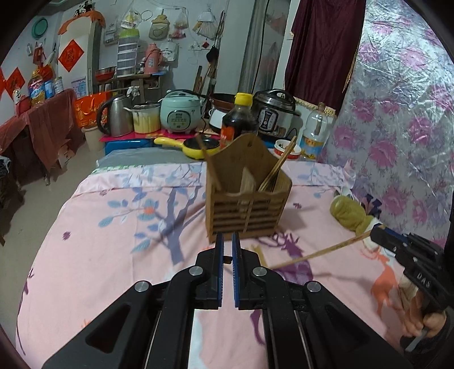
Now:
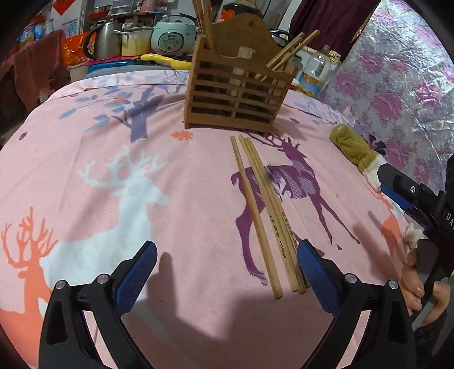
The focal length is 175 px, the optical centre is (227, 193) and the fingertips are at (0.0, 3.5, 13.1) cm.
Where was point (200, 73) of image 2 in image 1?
[216, 210]
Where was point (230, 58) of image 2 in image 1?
[236, 195]
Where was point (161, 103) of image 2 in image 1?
[186, 216]
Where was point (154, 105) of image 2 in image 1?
[181, 220]
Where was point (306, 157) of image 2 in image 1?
[303, 251]
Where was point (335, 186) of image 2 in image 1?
[328, 268]
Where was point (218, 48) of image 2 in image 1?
[225, 173]
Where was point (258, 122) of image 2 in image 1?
[264, 229]
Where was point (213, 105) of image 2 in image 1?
[229, 227]
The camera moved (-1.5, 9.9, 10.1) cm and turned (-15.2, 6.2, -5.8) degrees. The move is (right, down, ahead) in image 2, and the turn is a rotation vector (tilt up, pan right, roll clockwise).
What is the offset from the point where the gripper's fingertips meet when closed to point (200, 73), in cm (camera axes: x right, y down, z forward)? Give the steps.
In image 1: (216, 210)
Lens distortion: too large to triangulate
Estimated depth ≈ 18.1 cm
Right of the camera ≈ -3.5 cm
Down from the camera ≈ -15.1 cm
Offset = (right, down, depth) − fingertips = (-3.5, -15.1, 18.1) − (0.0, 3.5, 13.1) = (-3.5, -18.6, 5.0) cm
Is that point where the fingertips would close? no
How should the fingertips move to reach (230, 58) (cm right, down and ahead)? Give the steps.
In image 1: (236, 195)
Lens distortion: too large to triangulate
Estimated depth ≈ 17.0 cm
Right of the camera ≈ 0.3 cm
Down from the camera ≈ -16.8 cm
Offset = (right, down, depth) − fingertips = (0.3, -16.8, 17.0) − (0.0, 3.5, 13.1) = (0.3, -20.3, 3.9) cm
Is that point where the fingertips would close? no
